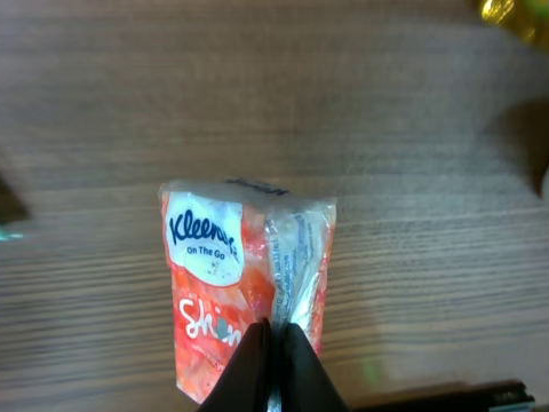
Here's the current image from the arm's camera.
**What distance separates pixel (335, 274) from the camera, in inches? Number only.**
9.7

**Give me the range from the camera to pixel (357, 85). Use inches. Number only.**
7.0

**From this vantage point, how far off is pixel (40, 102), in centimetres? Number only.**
16.2

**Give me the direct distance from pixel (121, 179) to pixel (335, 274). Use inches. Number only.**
5.7

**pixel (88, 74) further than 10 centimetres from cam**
yes

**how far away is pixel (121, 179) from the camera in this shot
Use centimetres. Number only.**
18.8

